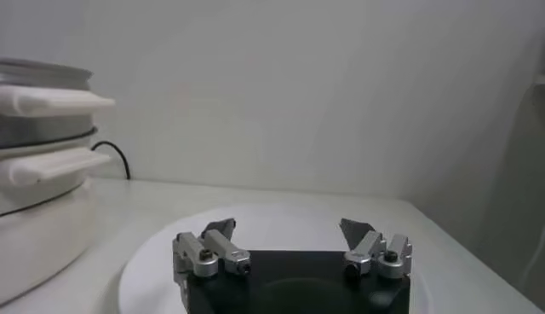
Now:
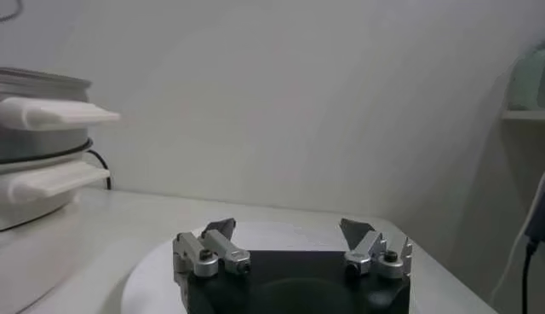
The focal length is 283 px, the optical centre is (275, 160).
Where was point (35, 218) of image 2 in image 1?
[42, 200]
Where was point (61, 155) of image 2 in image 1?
[61, 141]
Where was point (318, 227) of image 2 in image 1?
[331, 209]
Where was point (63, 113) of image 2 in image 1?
[52, 98]
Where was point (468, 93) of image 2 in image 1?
[493, 61]
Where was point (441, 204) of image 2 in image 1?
[465, 183]
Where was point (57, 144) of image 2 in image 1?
[57, 131]
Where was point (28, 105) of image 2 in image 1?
[19, 92]
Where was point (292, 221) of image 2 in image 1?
[304, 204]
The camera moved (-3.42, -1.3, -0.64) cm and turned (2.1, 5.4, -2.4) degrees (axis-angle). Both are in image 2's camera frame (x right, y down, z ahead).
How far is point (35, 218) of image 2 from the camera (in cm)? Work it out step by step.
In image 1: (42, 200)
Lens distortion: small
Corrected for the turn = (42, 200) rotated by (-2.1, -5.4, 2.4) degrees = (-10, 203)
Shift in x = -10 - 35 = -45 px
Pixels from centre = -10 - 275 = -285 px
Depth = (focal length * move right - pixels from centre * move ahead) / shift = (283 * (-3.42) - (-285) * (-0.64)) / (-45) = (-967.86 - 182.4) / (-45) = -1150.26 / (-45) = 25.6 cm
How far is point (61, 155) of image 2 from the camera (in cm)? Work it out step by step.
In image 1: (61, 141)
Lens distortion: small
Corrected for the turn = (61, 141) rotated by (-2.1, -5.4, 2.4) degrees = (17, 140)
Shift in x = 17 - 61 = -44 px
Pixels from centre = 17 - 275 = -258 px
Depth = (focal length * move right - pixels from centre * move ahead) / shift = (283 * (-3.42) - (-258) * (-0.64)) / (-44) = (-967.86 - 165.12) / (-44) = -1132.98 / (-44) = 25.7 cm
